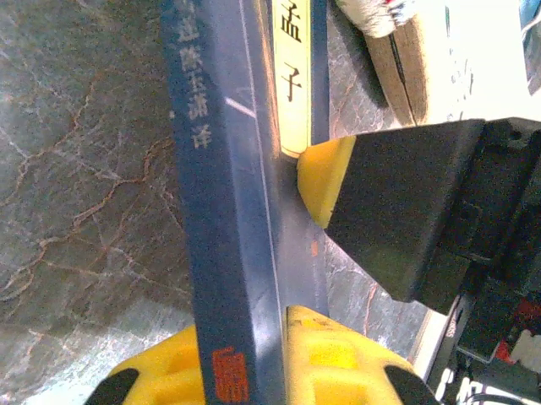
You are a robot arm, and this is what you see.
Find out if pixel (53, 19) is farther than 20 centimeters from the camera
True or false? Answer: False
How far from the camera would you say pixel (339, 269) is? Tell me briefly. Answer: About 18.4 centimeters.
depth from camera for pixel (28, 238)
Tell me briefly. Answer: Roughly 8.5 centimeters from the viewpoint.
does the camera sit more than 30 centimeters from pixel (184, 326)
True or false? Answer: False
